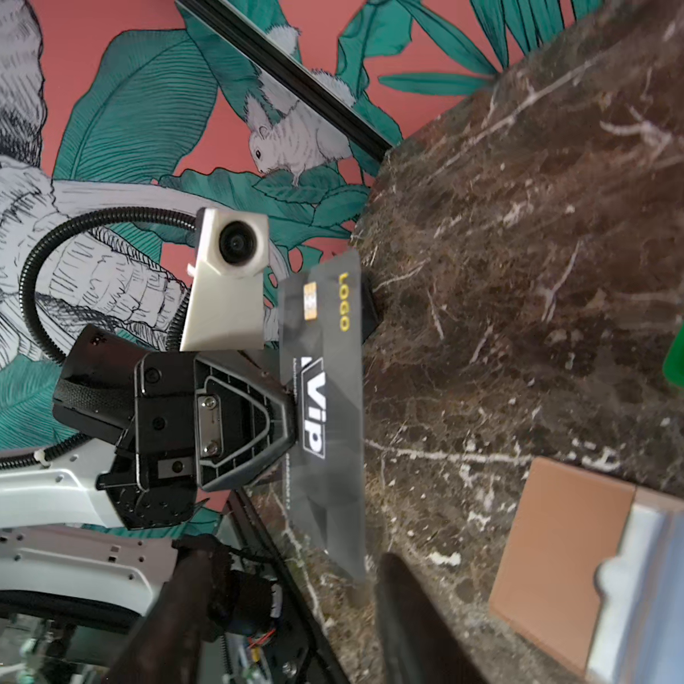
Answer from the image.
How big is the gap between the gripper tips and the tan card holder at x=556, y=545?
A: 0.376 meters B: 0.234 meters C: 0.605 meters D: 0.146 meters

B

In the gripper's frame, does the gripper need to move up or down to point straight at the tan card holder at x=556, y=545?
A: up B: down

B

